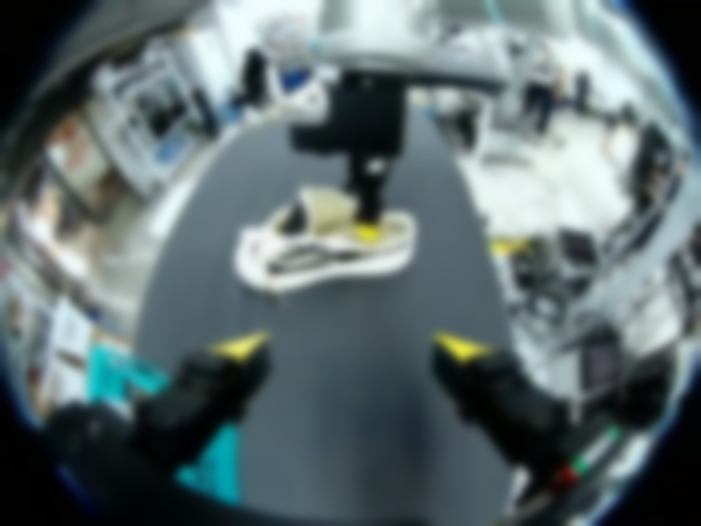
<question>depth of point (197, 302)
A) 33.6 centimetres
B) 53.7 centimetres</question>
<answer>A</answer>
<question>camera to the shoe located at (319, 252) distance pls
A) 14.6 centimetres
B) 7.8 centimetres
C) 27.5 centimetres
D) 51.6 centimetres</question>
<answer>C</answer>
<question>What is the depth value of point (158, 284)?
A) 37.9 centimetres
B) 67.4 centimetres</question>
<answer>A</answer>
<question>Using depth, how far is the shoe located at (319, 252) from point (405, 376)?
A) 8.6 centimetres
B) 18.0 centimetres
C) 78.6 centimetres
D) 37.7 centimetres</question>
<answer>B</answer>
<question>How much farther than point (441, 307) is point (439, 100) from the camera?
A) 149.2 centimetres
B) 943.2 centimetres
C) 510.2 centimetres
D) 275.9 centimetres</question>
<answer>A</answer>
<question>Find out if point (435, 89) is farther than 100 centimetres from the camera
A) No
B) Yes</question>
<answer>B</answer>
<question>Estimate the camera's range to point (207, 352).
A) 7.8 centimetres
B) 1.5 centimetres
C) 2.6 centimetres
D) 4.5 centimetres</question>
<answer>A</answer>
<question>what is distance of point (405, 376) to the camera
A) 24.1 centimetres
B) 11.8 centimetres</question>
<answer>A</answer>
